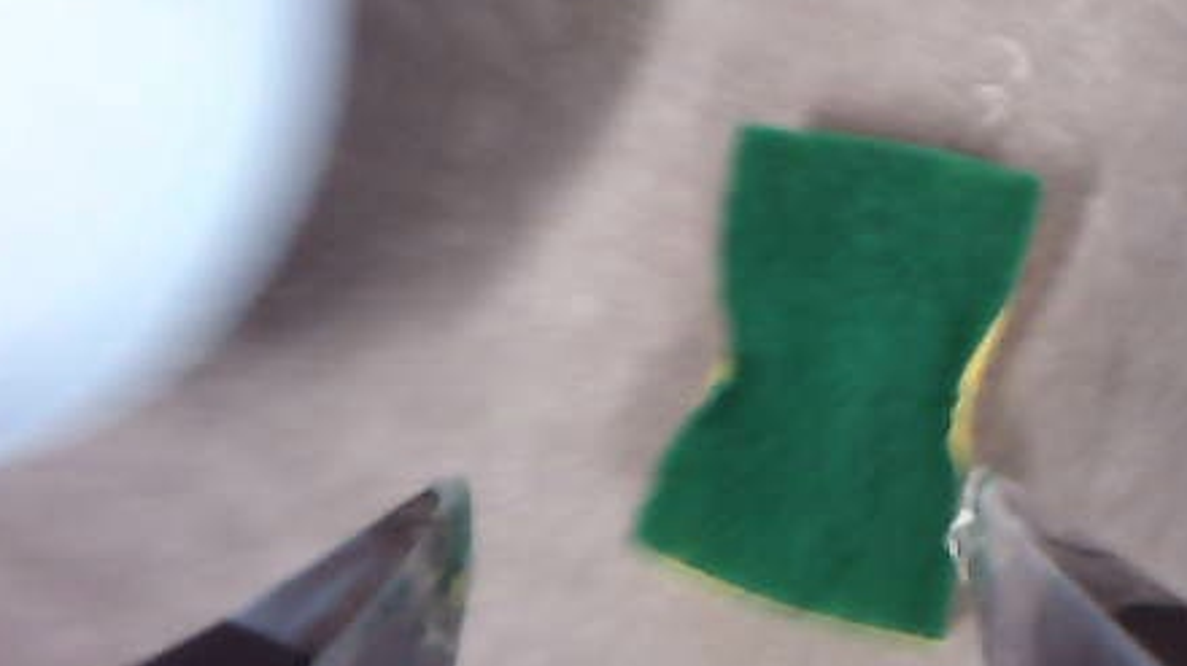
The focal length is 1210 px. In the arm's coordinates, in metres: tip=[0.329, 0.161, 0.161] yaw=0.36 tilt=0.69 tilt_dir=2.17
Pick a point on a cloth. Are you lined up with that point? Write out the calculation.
Cloth: at (851, 378)
Spot straight below the gripper: (822, 572)
Gap right in the picture ~ 0.006 m
Gap up in the picture ~ 0.038 m
Picture right, in the arm's axes = (cos(yaw), sin(yaw)) = (cos(0.36), sin(0.36)) = (0.936, 0.352)
Picture up, in the arm's axes = (-sin(yaw), cos(yaw)) = (-0.352, 0.936)
Move = gap right * picture right + gap up * picture up = 0.006 * (0.936, 0.352) + 0.038 * (-0.352, 0.936) = (-0.008, 0.038) m
Target = tip + move = (0.329, 0.161) + (-0.008, 0.038) = (0.321, 0.199) m
Length of the move = sqrt((-0.008)**2 + 0.038**2) = 0.039 m
Lined up (within 0.02 m)? 0.039 >= 0.02, so no
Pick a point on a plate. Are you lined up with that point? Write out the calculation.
Plate: at (55, 39)
Spot straight below the gripper: (822, 572)
Gap right in the picture ~ -0.209 m
Gap up in the picture ~ 0.142 m
Picture right, in the arm's axes = (cos(yaw), sin(yaw)) = (cos(0.36), sin(0.36)) = (0.936, 0.352)
Picture up, in the arm's axes = (-sin(yaw), cos(yaw)) = (-0.352, 0.936)
Move = gap right * picture right + gap up * picture up = -0.209 * (0.936, 0.352) + 0.142 * (-0.352, 0.936) = (-0.246, 0.059) m
Target = tip + move = (0.329, 0.161) + (-0.246, 0.059) = (0.083, 0.220) m
Length of the move = sqrt((-0.246)**2 + 0.059**2) = 0.253 m
Lined up (within 0.02 m)? 0.253 >= 0.02, so no
